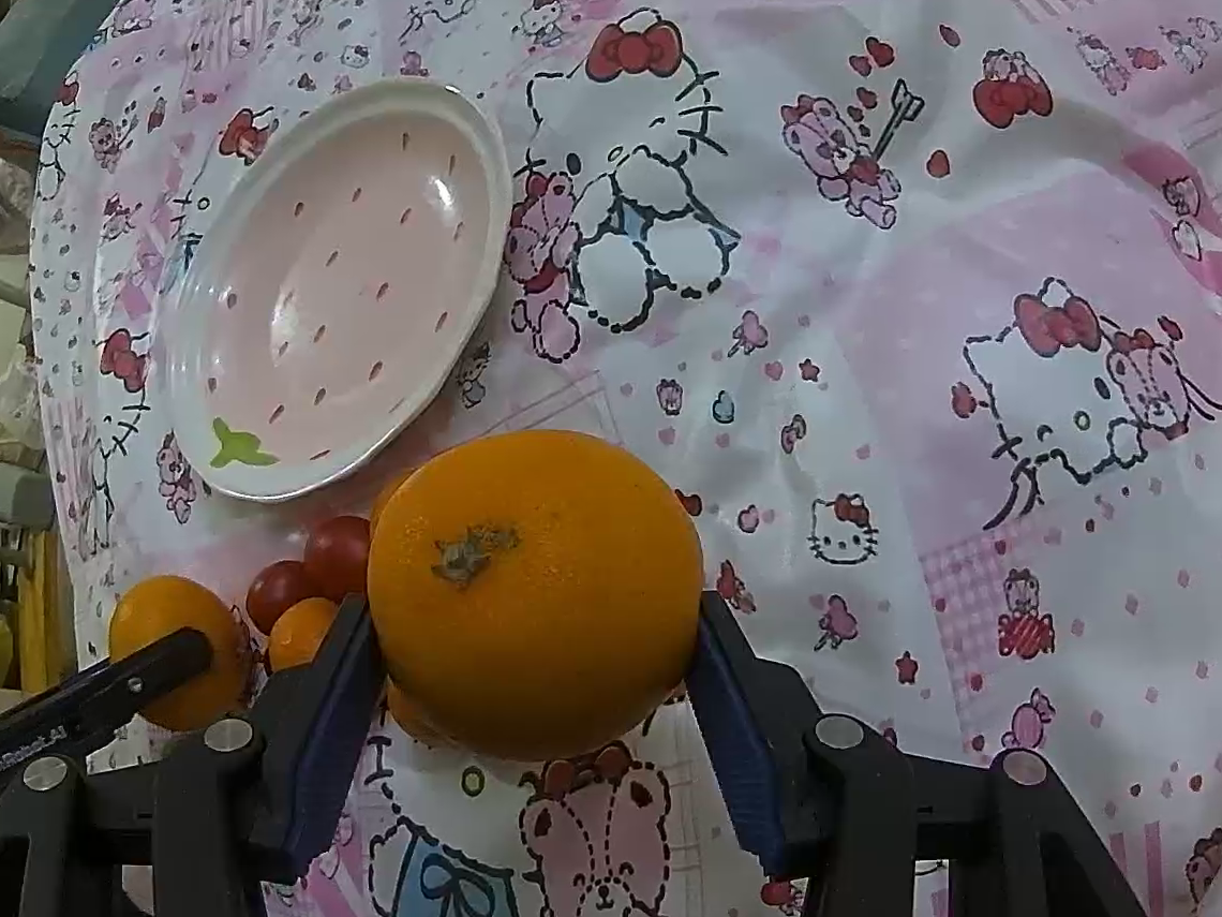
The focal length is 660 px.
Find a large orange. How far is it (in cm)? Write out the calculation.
Position in the image: (533, 565)
Opposite edges: (369, 595), (699, 595)
Size in the image = 699 - 369 = 330 px
Real size ~ 5.4 cm
Distance = focal length * real size / size in the image = 660 * 5.4 / 330 = 10.8 cm
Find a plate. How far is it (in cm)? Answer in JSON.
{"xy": [336, 289], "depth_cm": 28.9}
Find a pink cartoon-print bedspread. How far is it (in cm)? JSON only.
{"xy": [955, 109], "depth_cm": 15.8}
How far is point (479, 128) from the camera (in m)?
0.24
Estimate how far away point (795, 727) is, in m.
0.07
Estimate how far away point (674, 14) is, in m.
0.21
